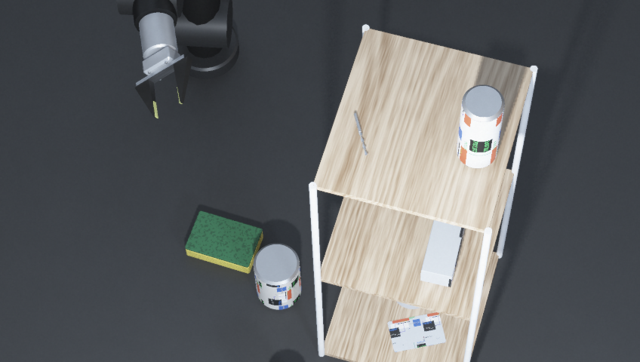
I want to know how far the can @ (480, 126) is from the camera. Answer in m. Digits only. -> 2.08
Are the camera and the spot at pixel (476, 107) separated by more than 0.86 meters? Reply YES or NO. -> YES
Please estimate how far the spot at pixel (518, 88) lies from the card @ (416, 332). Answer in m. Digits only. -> 0.62
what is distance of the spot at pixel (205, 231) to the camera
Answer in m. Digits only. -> 2.79
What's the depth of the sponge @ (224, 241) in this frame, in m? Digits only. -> 2.79
